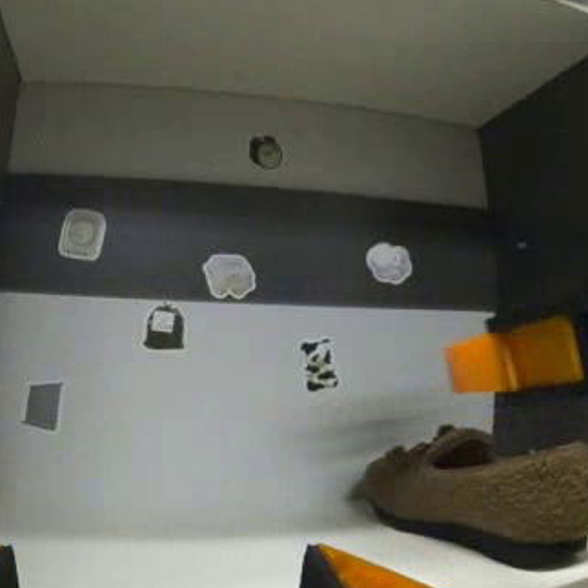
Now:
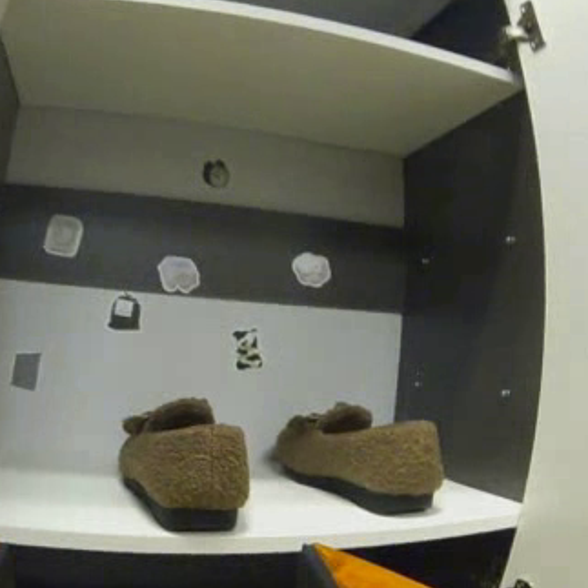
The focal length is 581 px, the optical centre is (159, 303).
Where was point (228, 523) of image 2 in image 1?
out of view
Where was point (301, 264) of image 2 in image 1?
[376, 257]
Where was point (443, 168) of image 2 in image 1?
[533, 133]
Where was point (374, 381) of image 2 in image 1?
[471, 396]
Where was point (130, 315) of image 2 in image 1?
[170, 330]
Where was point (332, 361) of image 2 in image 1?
[422, 374]
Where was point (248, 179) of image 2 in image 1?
[303, 157]
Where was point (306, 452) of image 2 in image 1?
[413, 492]
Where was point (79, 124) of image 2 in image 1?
[93, 98]
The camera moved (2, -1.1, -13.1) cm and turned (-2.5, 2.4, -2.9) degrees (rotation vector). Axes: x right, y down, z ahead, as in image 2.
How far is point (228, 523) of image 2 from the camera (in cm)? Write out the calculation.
Match in image 1: out of view, so can't triangulate
Depth ~ 36.6 cm
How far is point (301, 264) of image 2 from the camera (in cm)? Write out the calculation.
Match in image 1: (376, 257)
Lens distortion: too large to triangulate
Depth ~ 63.8 cm
